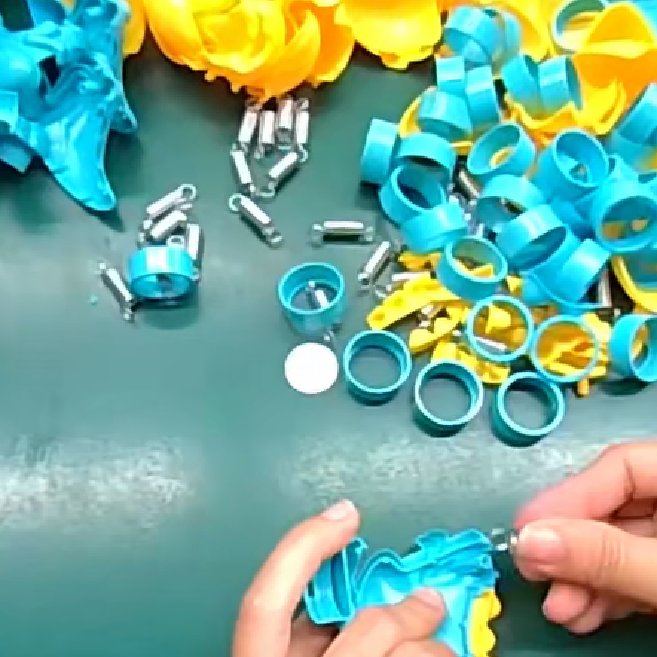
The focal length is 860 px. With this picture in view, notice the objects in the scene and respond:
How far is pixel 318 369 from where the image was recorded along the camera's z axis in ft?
1.10

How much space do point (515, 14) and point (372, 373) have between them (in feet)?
0.55

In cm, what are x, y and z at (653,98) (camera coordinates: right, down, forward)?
(12.9, -9.1, 34.9)

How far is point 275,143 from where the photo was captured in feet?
1.22

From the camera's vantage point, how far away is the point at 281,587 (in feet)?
0.85

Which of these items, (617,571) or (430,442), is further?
(430,442)

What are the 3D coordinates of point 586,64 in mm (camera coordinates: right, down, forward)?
(106, -108, 362)

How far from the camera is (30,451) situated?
321mm

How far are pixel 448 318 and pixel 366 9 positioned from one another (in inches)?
5.54

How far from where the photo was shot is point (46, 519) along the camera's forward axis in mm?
311

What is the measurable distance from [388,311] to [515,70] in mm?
114

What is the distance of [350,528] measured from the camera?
277mm

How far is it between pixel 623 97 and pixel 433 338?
0.410ft

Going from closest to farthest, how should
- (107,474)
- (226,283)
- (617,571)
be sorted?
1. (617,571)
2. (107,474)
3. (226,283)

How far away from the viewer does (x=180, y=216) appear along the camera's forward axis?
35.3cm

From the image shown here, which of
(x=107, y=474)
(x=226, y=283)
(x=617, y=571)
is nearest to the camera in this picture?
(x=617, y=571)

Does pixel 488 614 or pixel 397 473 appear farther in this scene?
pixel 397 473

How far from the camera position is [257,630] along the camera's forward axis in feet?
0.84

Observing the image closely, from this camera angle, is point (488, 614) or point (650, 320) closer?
point (488, 614)

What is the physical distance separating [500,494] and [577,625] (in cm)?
5.6

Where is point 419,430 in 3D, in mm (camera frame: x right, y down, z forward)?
(35, 40, 332)

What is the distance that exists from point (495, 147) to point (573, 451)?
0.12 m

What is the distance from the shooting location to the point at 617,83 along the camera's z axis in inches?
13.87
